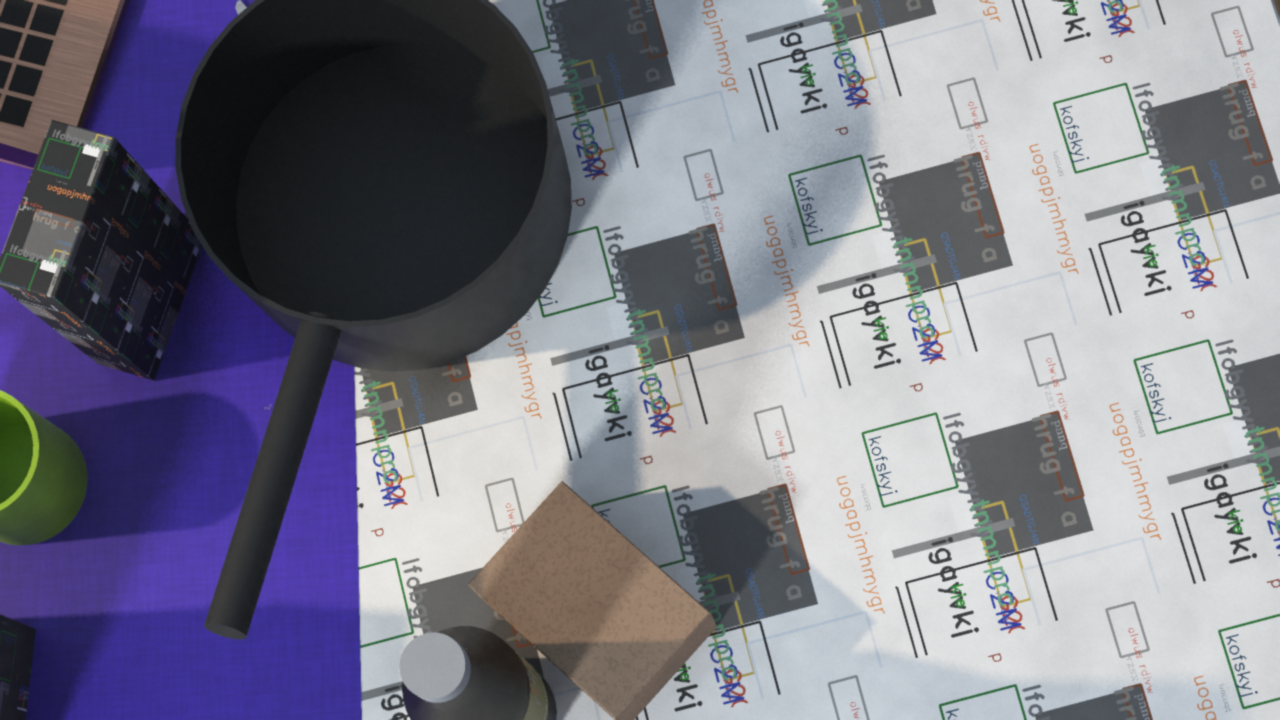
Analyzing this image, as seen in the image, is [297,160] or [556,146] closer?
[556,146]

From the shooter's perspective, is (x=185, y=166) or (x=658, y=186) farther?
(x=658, y=186)

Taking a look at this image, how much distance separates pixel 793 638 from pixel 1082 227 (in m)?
0.28

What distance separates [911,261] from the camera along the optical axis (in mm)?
1431

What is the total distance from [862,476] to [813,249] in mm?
131

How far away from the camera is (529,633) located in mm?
1341

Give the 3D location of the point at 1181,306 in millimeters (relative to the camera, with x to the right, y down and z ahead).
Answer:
(295, -29, 1413)

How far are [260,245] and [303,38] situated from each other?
0.391 ft

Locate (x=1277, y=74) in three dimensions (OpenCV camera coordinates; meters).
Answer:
(0.354, -0.159, 1.438)

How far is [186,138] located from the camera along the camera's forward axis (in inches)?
53.89

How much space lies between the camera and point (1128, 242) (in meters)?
1.42

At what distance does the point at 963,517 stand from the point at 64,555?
49.5cm

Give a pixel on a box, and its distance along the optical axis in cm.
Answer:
(100, 251), 131.4 cm

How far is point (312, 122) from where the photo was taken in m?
1.47

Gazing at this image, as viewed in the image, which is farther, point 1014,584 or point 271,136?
point 271,136

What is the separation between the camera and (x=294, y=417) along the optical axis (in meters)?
1.31

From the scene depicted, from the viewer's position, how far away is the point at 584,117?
146.6 cm

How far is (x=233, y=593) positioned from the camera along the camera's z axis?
4.179 ft

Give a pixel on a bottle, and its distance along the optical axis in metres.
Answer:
[471,679], 1.191 metres
